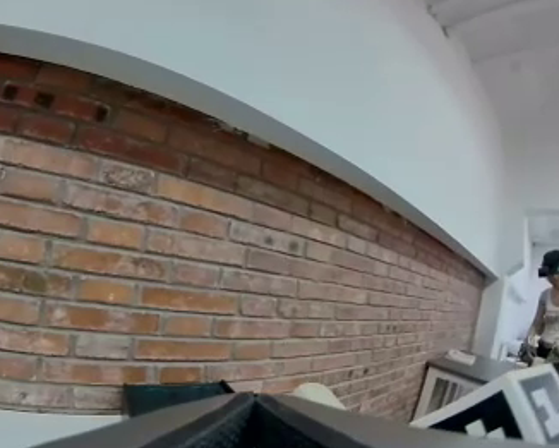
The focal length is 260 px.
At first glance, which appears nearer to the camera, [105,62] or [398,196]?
[105,62]

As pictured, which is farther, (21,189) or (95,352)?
(95,352)

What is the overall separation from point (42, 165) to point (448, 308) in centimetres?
206.4

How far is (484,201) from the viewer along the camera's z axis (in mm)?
1617

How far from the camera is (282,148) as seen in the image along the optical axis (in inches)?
25.94

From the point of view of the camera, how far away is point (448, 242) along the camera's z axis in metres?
1.256

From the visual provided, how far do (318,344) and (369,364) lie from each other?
0.366 metres

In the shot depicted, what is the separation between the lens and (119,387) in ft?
1.383

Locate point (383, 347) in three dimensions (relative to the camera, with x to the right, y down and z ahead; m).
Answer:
(0.466, 0.525, 1.018)

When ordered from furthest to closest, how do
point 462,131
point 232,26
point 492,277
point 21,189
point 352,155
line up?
1. point 492,277
2. point 462,131
3. point 352,155
4. point 232,26
5. point 21,189

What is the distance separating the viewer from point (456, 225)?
1.187 meters

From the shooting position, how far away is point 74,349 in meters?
0.382

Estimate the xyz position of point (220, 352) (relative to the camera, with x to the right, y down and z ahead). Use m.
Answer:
(-0.143, 0.315, 0.573)

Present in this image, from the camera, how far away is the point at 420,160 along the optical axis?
94.6 centimetres

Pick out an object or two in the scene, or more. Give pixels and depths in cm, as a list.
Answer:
- dark box [179, 393]: 46.5 cm

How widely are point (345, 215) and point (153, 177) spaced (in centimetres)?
61.1

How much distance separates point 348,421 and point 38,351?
58.0 cm

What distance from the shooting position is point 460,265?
5.437 feet
